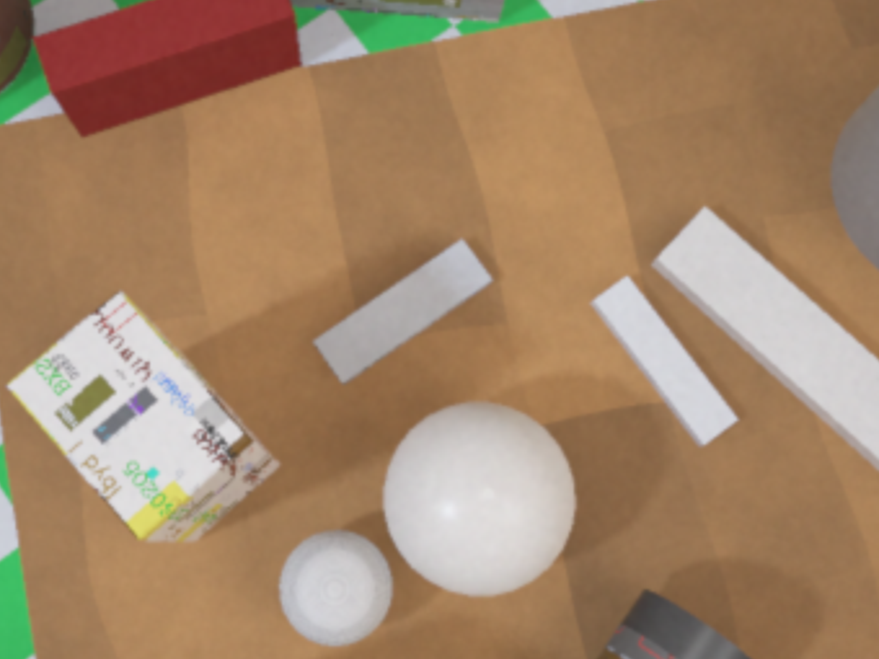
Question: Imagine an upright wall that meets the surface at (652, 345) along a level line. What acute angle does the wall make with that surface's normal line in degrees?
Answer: 1

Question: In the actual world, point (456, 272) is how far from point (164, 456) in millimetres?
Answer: 159

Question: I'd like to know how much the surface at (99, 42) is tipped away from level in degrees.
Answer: 0

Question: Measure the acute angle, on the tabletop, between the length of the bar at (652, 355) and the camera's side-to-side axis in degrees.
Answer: 54

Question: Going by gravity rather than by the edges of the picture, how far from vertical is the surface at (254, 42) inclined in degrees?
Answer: 1

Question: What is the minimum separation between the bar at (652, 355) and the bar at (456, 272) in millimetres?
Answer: 40

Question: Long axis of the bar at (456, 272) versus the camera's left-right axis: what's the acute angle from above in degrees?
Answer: 36

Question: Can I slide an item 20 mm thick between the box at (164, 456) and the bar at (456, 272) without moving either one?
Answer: Yes.

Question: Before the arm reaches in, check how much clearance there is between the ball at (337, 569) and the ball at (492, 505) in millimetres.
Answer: 7

